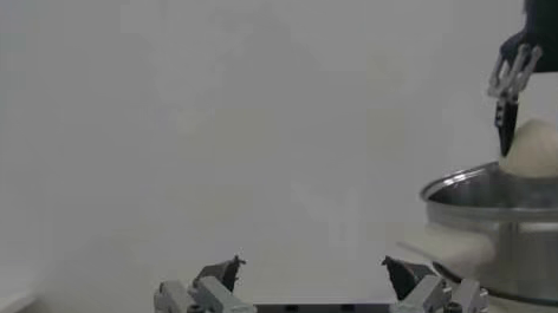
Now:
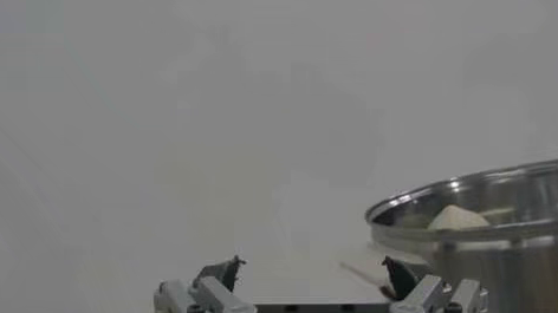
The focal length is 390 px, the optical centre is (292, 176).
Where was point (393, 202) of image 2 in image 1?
[447, 181]
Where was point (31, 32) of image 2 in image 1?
[83, 13]
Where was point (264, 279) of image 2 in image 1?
[305, 256]
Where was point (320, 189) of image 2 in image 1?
[363, 169]
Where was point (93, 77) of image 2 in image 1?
[142, 56]
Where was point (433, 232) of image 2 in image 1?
[494, 211]
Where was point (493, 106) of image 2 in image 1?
[545, 85]
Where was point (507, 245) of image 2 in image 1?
out of view
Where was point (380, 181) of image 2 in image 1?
[423, 161]
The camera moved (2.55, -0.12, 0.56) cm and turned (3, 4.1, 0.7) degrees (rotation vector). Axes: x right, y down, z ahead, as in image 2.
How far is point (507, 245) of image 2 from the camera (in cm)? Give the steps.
In image 1: out of view, so can't triangulate
Depth by eye ≈ 26.2 cm
